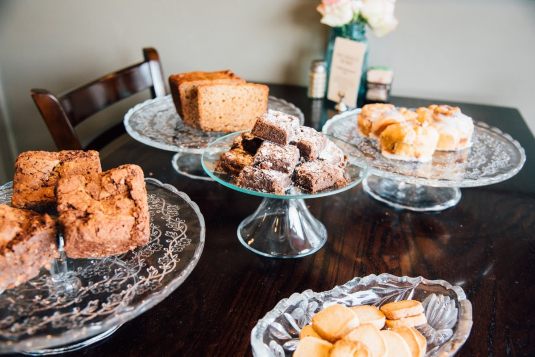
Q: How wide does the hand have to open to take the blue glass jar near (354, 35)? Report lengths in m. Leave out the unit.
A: 0.082
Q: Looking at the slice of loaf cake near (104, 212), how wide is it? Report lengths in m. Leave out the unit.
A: 0.098
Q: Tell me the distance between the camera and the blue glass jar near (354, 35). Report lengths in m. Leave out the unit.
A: 1.193
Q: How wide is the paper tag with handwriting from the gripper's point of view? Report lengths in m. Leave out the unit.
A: 0.062
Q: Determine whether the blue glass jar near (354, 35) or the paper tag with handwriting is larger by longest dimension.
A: blue glass jar
